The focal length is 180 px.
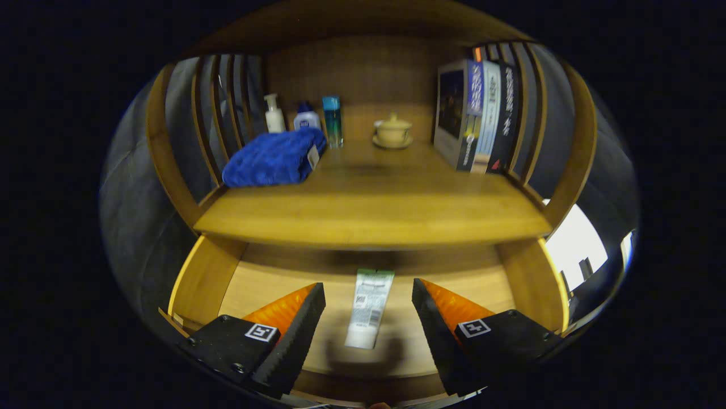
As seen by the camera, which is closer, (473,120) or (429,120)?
(473,120)

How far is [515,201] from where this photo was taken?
0.239 m

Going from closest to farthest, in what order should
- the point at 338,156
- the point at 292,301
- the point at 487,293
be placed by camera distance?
the point at 292,301 → the point at 487,293 → the point at 338,156

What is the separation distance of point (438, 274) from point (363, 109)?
476 mm

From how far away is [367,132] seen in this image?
0.477 m

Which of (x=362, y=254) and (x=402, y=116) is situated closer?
(x=362, y=254)

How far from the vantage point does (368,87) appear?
0.381 m

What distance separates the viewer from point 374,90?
1.269 feet

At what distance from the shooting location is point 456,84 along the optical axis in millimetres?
245

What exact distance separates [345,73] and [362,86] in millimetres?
66

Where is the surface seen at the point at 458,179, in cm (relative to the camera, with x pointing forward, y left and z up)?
(30.5, -16.5, 5.8)

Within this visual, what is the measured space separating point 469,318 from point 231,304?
339mm

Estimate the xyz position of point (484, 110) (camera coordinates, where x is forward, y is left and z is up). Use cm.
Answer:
(22.7, -20.5, 19.5)

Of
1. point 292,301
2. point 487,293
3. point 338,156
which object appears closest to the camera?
point 292,301

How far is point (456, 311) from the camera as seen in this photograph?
8.3 cm

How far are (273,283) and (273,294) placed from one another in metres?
0.023

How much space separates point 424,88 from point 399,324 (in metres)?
0.583

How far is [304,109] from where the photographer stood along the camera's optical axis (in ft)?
1.285

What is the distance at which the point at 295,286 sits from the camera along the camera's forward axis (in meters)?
0.251

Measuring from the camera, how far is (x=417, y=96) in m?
0.389

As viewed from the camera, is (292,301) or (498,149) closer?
(292,301)

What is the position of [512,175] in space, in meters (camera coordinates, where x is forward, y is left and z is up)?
(0.280, -0.294, 0.072)

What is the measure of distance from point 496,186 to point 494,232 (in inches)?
5.59
